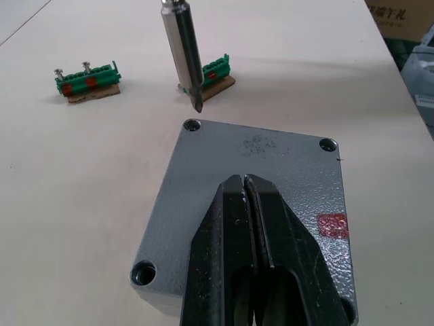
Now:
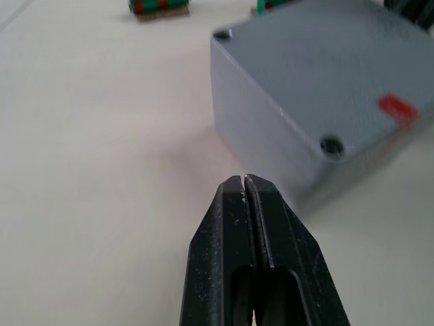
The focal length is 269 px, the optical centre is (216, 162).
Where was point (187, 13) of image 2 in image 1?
[118, 93]
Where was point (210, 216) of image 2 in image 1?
on the gripper
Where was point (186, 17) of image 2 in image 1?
[117, 96]
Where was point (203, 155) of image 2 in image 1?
[128, 251]
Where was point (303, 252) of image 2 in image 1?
on the gripper
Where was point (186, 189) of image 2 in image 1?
[108, 294]
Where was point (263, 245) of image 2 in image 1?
on the gripper
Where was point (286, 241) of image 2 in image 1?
on the gripper
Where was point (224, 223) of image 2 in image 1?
on the gripper
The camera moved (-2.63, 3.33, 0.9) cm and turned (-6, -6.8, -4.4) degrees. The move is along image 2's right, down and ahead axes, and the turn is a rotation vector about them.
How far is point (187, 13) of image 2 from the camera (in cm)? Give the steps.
Match in image 1: (118, 93)
Lens distortion: small
Corrected for the turn = (118, 93) rotated by (6, 6.8, 4.4) degrees = (157, 59)
Shift in y = 59 − 13 = 46 px
Pixels from centre = 59 − 162 = -103 px
Depth = (focal length × move down − pixels from centre × move ahead) ÷ shift = (269 × 3.33 − (-103) × 0.9) ÷ 46 = (895.77 − (-92.7)) ÷ 46 = 988.47 ÷ 46 = 21.5 cm
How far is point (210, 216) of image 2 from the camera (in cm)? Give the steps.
Match in image 1: it moves with the camera, so can't triangulate
Estimated depth ≈ 7.2 cm
